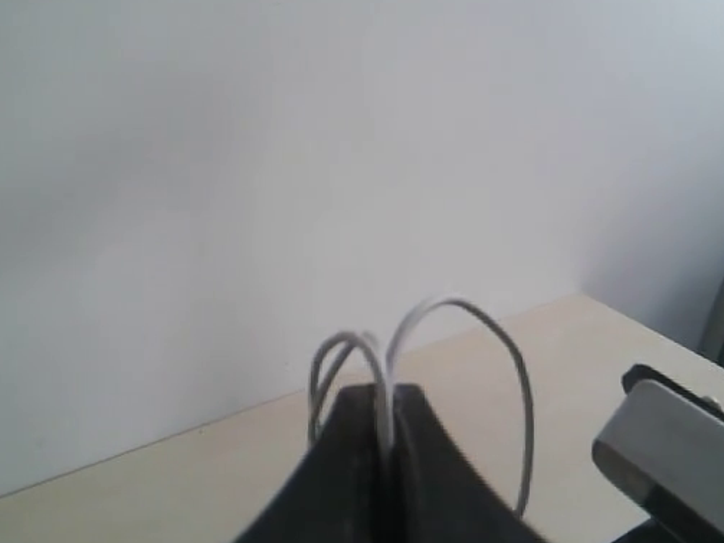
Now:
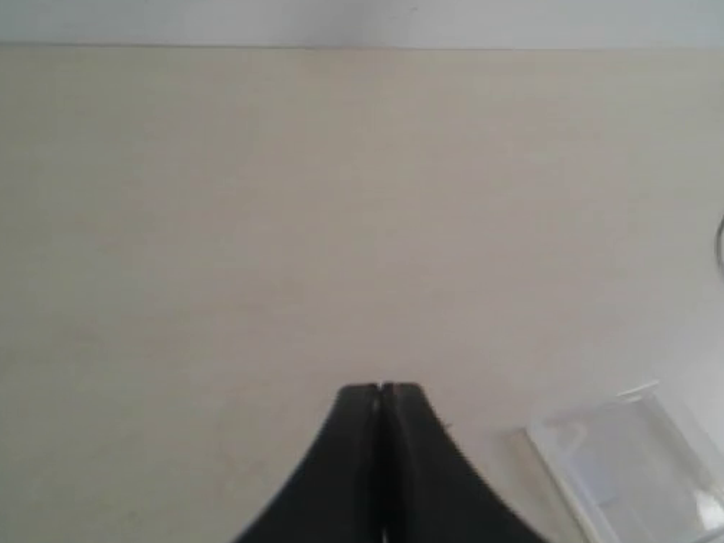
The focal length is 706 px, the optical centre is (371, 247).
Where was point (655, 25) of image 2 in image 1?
[492, 308]
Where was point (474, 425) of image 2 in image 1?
out of view
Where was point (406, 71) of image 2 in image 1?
[288, 423]
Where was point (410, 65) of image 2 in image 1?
[291, 415]
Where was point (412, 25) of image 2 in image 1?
[284, 380]
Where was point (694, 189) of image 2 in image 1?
[562, 461]
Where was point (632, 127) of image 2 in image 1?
[496, 413]
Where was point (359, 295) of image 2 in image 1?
out of view
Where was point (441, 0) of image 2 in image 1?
[303, 355]
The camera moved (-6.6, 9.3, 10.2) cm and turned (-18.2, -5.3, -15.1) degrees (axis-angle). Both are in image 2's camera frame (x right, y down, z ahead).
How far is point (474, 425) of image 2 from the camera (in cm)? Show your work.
In image 1: out of view, so can't triangulate
Depth by eye ≈ 41.4 cm
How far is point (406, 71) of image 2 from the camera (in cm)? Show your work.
In image 1: (288, 423)
Lens distortion: small
Without the rotation = (288, 423) rotated by (18.2, 5.3, 15.1) degrees = (342, 179)
Shift in y = 179 - 71 = 108 px
Pixels from centre = 179 - 247 = -68 px
Depth = (focal length · move down - pixels from centre · move ahead) / shift = (706 · 9.3 - (-68) · 10.2) / 108 = (6565.8 - (-693.6)) / 108 = 7259.4 / 108 = 67.2 cm
